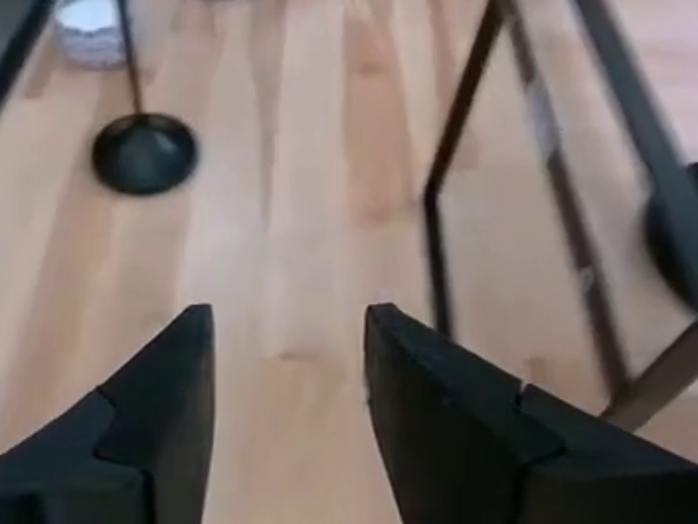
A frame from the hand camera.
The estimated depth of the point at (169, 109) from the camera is 41.8 centimetres.
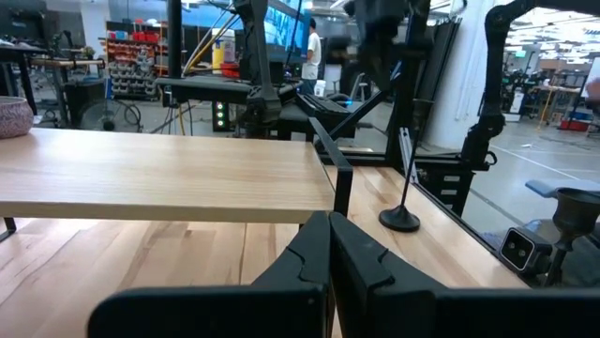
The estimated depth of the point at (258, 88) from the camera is 68.5 centimetres.
